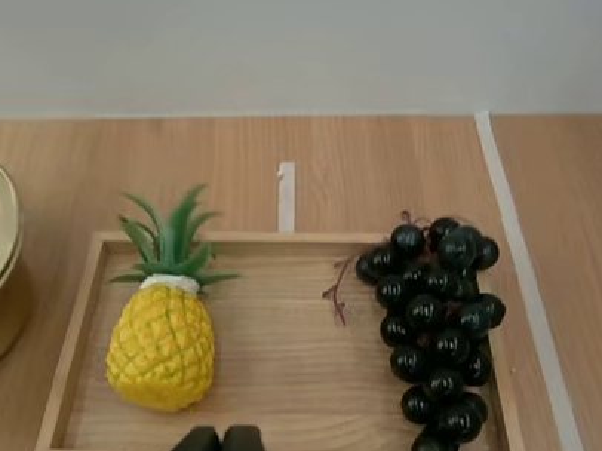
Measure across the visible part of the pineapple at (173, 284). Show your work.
Real size ≈ 12.3 cm
Edges: (161, 410), (182, 198)
Size in pixels = √((182 - 161)² + (410 - 198)²) = 213 px
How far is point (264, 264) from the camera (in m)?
0.392
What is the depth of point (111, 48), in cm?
44.1
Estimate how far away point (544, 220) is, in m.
0.421
